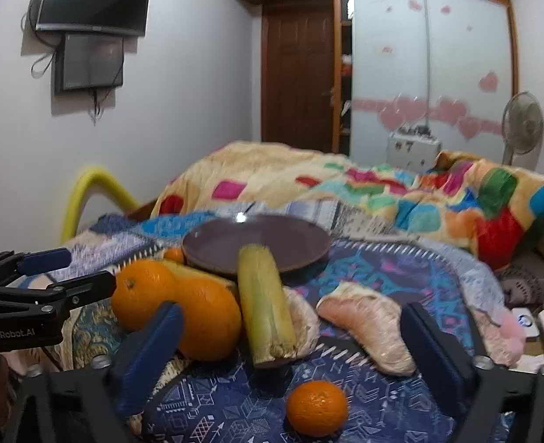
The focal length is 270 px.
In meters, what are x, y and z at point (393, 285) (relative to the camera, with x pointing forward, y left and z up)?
(0.276, -0.135, -0.071)

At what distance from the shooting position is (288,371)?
177mm

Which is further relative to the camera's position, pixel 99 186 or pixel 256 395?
pixel 99 186

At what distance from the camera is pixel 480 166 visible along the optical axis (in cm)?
65.4

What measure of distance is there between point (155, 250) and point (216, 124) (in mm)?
2112

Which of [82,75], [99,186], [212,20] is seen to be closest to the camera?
[82,75]

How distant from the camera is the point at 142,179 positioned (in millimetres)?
1550

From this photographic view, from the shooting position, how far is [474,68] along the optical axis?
4.677 feet

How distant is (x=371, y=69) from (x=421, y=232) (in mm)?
1810

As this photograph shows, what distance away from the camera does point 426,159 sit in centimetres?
153.5

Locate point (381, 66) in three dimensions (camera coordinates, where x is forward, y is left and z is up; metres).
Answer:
(1.756, -0.838, 1.233)

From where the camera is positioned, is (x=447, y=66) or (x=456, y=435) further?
(x=447, y=66)

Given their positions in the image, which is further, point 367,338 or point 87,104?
point 87,104

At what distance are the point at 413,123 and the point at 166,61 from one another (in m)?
1.87

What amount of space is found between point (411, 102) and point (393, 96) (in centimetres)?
14.9

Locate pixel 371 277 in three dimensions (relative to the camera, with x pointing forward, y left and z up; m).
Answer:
(0.294, -0.115, -0.065)

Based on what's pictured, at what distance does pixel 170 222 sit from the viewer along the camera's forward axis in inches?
18.57

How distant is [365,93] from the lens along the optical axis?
1893 mm

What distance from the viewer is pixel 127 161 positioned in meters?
1.41

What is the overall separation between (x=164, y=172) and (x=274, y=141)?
1.50m

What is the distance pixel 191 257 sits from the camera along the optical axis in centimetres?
31.2

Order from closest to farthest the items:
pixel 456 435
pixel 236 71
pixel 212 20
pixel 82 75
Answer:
1. pixel 456 435
2. pixel 82 75
3. pixel 212 20
4. pixel 236 71

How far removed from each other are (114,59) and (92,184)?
669 millimetres
